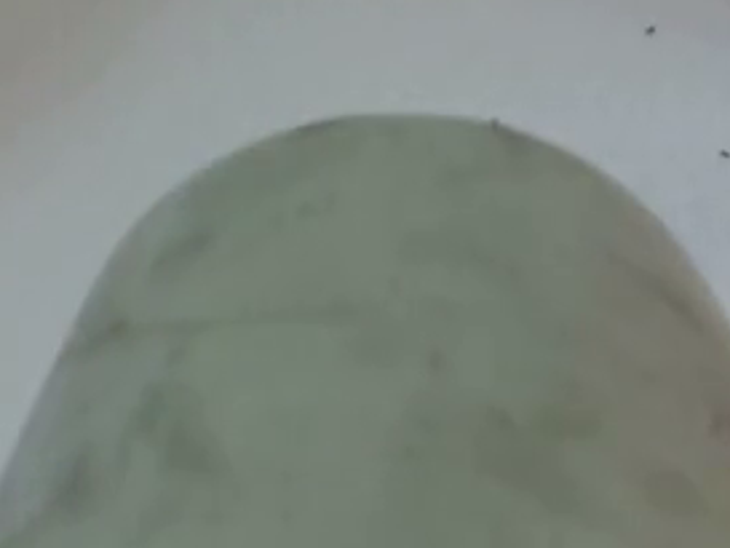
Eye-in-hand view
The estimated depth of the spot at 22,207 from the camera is 0.240 meters.
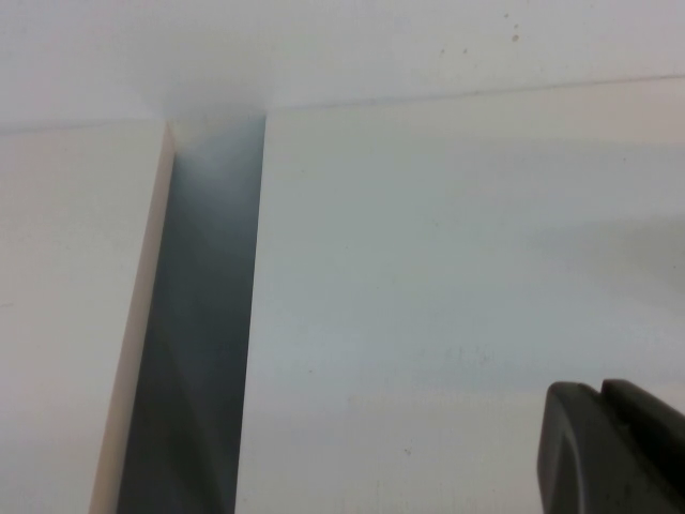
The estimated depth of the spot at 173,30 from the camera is 0.554 meters.
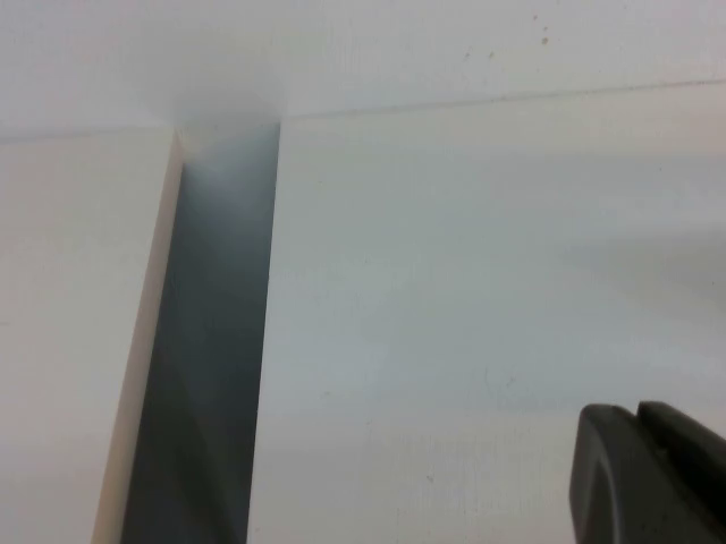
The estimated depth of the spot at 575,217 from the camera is 0.452 meters.
